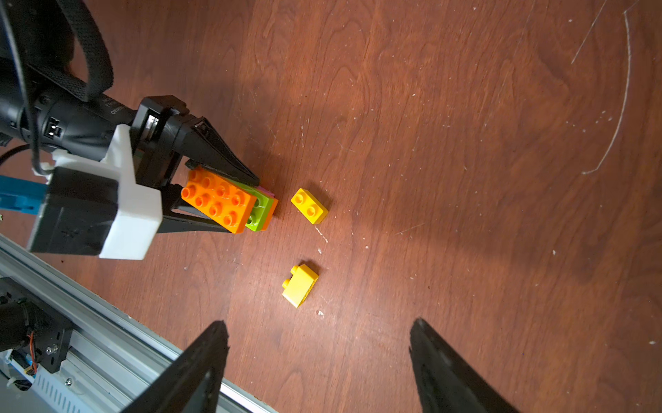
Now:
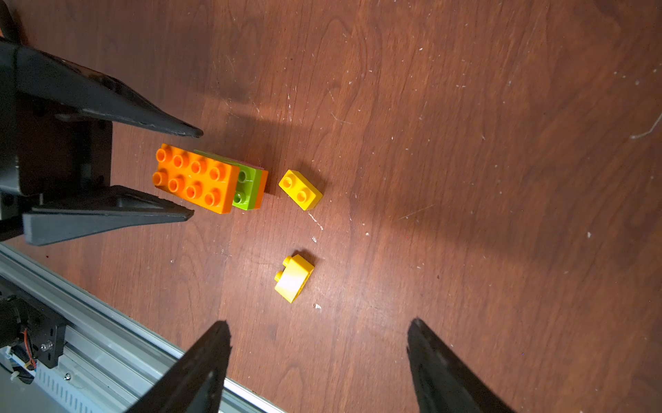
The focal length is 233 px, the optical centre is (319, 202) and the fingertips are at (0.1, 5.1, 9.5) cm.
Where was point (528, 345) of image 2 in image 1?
[507, 350]
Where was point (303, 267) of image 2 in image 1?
[309, 275]
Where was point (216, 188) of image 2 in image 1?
[234, 211]
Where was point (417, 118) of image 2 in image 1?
[410, 149]
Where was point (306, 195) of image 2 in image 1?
[315, 210]
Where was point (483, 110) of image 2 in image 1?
[464, 146]
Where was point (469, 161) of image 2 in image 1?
[454, 187]
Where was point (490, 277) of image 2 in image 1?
[473, 288]
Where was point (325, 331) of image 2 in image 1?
[326, 337]
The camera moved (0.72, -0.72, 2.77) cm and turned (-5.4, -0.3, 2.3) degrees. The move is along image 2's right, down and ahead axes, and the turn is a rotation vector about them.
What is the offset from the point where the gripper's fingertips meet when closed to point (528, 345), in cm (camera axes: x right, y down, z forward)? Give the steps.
Same point in image 1: (507, 350)
Lens distortion: small
Corrected for the turn = (507, 350) rotated by (5.4, 0.3, -2.3) degrees = (504, 314)
Disparity in y = 314 − 345 = -31 px
Pixels from centre = 314 − 202 = 112 px
Depth = (focal length × move down − pixels from centre × move ahead) / disparity = (233 × (-0.72) − 112 × 2.77) / (-31) = (-167.76 − 310.24) / (-31) = -478 / (-31) = 15.4 cm
Right of the camera ≈ 13.8 cm
Down from the camera ≈ 8.9 cm
From the fingertips = (right, down, depth) − fingertips = (13.8, 8.9, 15.4) − (0.1, 5.1, 9.5) = (13.7, 3.8, 5.9) cm
Between the fingers? no
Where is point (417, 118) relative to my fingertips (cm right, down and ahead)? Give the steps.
Same point in image 1: (410, 149)
Lens distortion: small
Corrected for the turn = (410, 149) rotated by (5.4, 0.3, -2.3) degrees = (411, 121)
Disparity in x = 411 − 417 = -6 px, too small to triangulate
Estimated depth ≈ 17.2 cm
Right of the camera ≈ 7.2 cm
Down from the camera ≈ -5.8 cm
From the fingertips = (right, down, depth) − fingertips = (7.2, -5.8, 17.2) − (0.1, 5.1, 9.5) = (7.1, -10.9, 7.7) cm
Between the fingers? no
